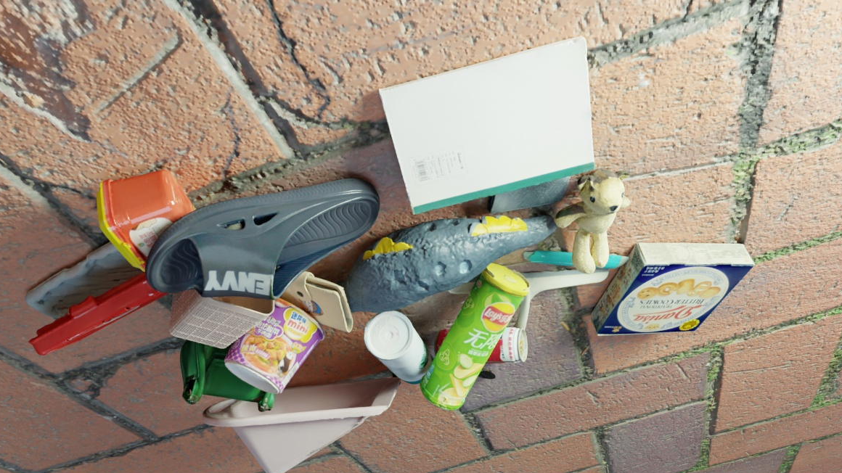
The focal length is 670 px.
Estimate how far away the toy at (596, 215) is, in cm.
84.1
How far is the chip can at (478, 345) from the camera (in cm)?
94.0
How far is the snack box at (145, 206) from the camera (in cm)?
70.6
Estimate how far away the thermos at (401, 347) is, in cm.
97.3
